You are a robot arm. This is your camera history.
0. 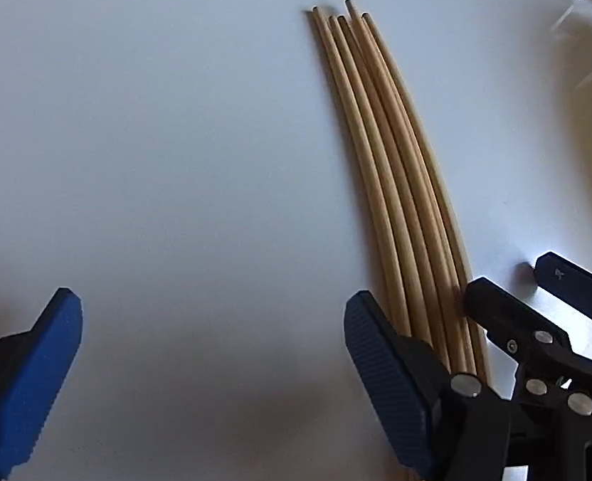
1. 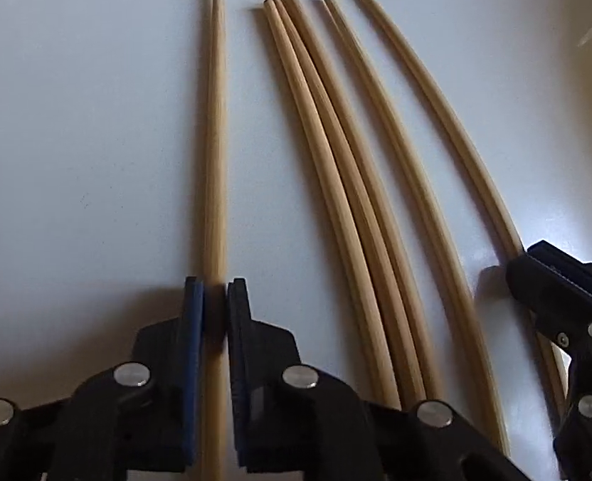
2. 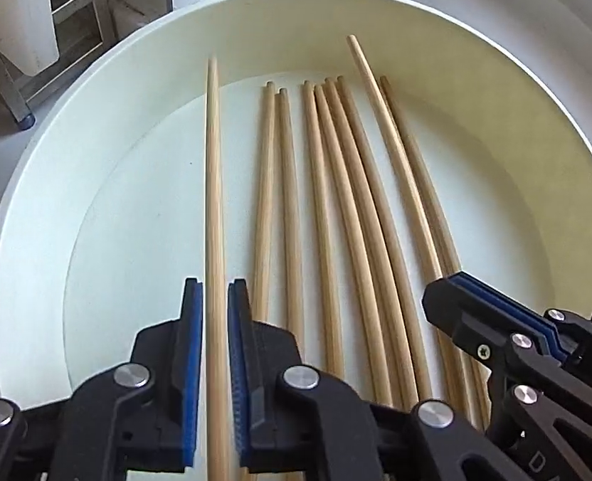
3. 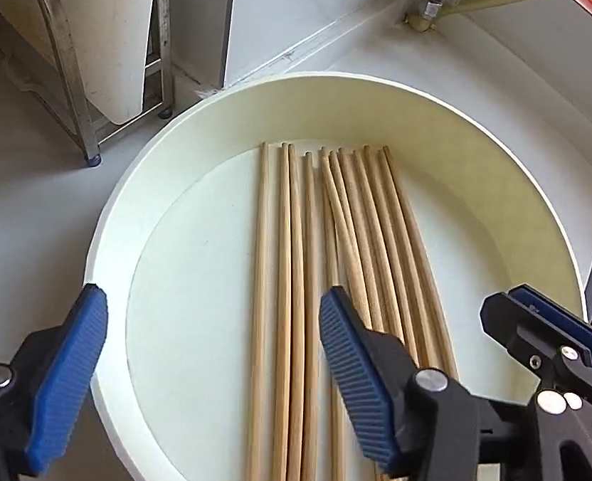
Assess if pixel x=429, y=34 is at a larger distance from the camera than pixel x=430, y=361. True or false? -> true
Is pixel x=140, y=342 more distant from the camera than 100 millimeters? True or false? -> true
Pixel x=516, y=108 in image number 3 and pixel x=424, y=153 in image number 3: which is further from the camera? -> pixel x=516, y=108 in image number 3
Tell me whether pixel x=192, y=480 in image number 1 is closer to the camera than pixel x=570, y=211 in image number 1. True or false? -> true
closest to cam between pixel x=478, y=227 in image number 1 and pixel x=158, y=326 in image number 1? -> pixel x=158, y=326 in image number 1
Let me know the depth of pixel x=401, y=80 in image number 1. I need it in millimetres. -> approximately 166 millimeters
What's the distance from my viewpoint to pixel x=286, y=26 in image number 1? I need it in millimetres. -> approximately 158 millimeters
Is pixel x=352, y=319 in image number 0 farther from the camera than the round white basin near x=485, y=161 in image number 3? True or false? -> false
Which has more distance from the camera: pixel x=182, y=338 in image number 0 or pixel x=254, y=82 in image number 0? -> pixel x=254, y=82 in image number 0
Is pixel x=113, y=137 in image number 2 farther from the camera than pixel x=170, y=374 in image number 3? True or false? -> false
